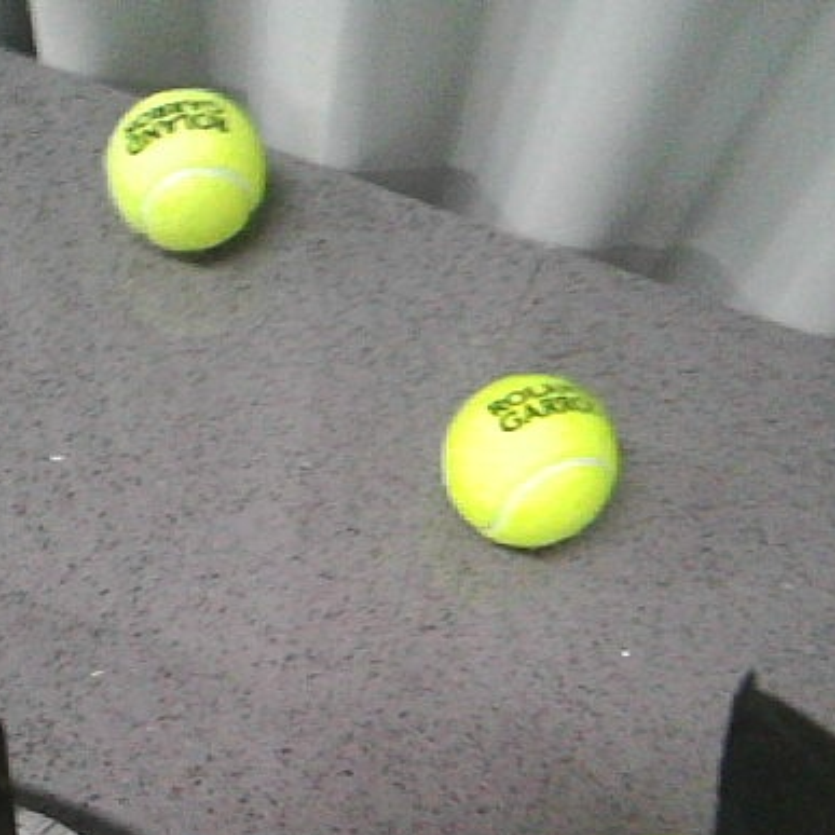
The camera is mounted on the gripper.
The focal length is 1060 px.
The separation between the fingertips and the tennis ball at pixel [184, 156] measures 38 centimetres.
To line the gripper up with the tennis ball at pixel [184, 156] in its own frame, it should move 7 centimetres left and 5 centimetres up.
